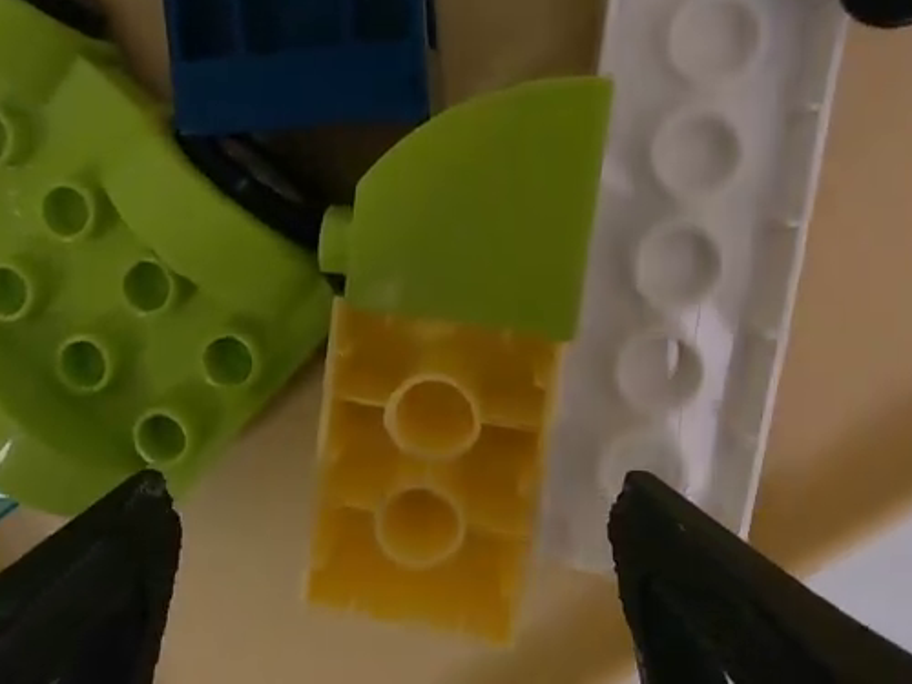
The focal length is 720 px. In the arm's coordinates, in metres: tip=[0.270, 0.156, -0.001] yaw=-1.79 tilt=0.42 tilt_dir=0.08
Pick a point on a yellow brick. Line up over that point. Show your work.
Yellow brick: at (418, 584)
Going straight down, the gripper lands at: (414, 438)
Gap right in the picture ≈ 0.004 m
Gap up in the picture ≈ -0.011 m
Picture right, in the arm's axes = (cos(yaw), sin(yaw)) = (cos(-1.79), sin(-1.79)) = (-0.217, -0.976)
Picture up, in the arm's axes = (-sin(yaw), cos(yaw)) = (0.976, -0.217)
Move = gap right · picture right + gap up · picture up = 0.004 · (-0.217, -0.976) + (-0.011) · (0.976, -0.217) = (-0.012, -0.002) m
Goal = tip + move = (0.270, 0.156) + (-0.012, -0.002) = (0.258, 0.154) m
Length of the move = √((-0.012)² + (-0.002)²) = 0.012 m
Lined up to begin with (within 0.02 m)? 0.012 < 0.02, so yes
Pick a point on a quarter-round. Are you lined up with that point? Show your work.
Quarter-round: at (491, 199)
Going straight down, the gripper lands at: (414, 438)
Gap right in the picture ≈ 0.012 m
Gap up in the picture ≈ 0.041 m
Picture right, in the arm's axes = (cos(yaw), sin(yaw)) = (cos(-1.79), sin(-1.79)) = (-0.217, -0.976)
Picture up, in the arm's axes = (-sin(yaw), cos(yaw)) = (0.976, -0.217)
Move = gap right · picture right + gap up · picture up = 0.012 · (-0.217, -0.976) + 0.041 · (0.976, -0.217) = (0.037, -0.021) m
Goal = tip + move = (0.270, 0.156) + (0.037, -0.021) = (0.307, 0.135) m
Length of the move = √(0.037² + (-0.021)²) = 0.043 m
Lined up (within 0.02 m)? 0.043 ≥ 0.02, so no
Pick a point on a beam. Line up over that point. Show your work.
Beam: at (683, 267)
Going straight down, the gripper lands at: (414, 438)
Gap right in the picture ≈ 0.041 m
Gap up in the picture ≈ 0.032 m
Picture right, in the arm's axes = (cos(yaw), sin(yaw)) = (cos(-1.79), sin(-1.79)) = (-0.217, -0.976)
Picture up, in the arm's axes = (-sin(yaw), cos(yaw)) = (0.976, -0.217)
Move = gap right · picture right + gap up · picture up = 0.041 · (-0.217, -0.976) + 0.032 · (0.976, -0.217) = (0.022, -0.047) m
Goal = tip + move = (0.270, 0.156) + (0.022, -0.047) = (0.292, 0.109) m
Length of the move = √(0.022² + (-0.047)²) = 0.052 m
Lined up to begin with (within 0.02 m)? 0.052 ≥ 0.02, so no
